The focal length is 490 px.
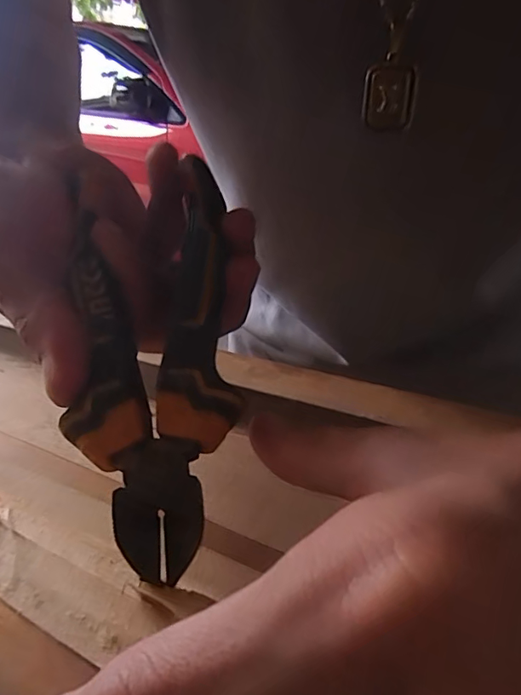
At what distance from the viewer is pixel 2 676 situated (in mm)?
98

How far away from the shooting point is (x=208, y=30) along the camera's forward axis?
0.657ft

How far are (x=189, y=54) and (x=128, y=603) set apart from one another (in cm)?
21.8

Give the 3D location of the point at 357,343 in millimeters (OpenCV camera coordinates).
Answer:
(73, -3, 362)

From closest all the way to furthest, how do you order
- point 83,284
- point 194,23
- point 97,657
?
1. point 97,657
2. point 83,284
3. point 194,23

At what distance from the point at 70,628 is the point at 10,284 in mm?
100

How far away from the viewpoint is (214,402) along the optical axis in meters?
0.136

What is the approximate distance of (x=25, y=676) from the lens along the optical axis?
3.85 inches

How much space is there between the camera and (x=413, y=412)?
0.623ft

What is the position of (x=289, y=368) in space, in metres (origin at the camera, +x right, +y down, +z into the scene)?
(0.013, 0.010, 0.224)

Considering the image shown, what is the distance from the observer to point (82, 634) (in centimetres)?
10.6

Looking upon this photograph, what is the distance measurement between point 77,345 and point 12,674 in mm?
81

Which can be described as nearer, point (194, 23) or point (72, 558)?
point (72, 558)

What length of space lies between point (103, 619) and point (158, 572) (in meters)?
0.019

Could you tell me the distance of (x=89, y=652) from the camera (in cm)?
10.2

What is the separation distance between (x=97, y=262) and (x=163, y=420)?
0.064 metres

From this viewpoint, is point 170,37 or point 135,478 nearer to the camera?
point 135,478

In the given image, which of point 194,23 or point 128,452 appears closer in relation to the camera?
point 128,452

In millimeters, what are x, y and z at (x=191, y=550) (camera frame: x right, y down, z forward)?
(-18, 53, 127)

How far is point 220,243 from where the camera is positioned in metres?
0.166

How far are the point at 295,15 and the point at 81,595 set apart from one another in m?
0.190

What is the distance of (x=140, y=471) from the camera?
0.437 feet

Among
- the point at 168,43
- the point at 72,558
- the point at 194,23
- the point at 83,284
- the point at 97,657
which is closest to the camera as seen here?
the point at 97,657
